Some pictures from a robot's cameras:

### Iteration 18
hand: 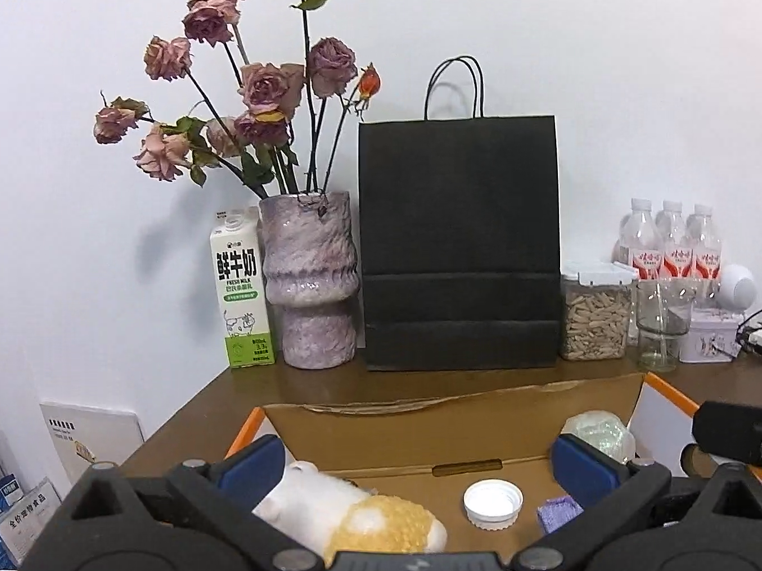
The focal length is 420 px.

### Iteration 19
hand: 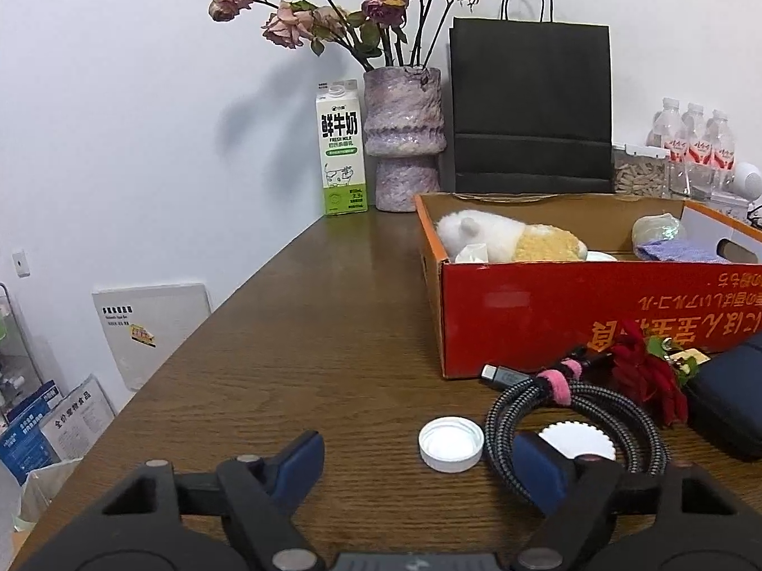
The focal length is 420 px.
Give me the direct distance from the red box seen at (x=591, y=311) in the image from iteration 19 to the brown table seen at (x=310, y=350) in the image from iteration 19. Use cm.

roughly 18.8 cm

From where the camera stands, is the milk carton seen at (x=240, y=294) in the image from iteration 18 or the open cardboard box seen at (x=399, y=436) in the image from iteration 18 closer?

The open cardboard box.

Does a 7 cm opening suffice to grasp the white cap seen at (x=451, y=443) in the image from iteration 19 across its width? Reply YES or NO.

YES

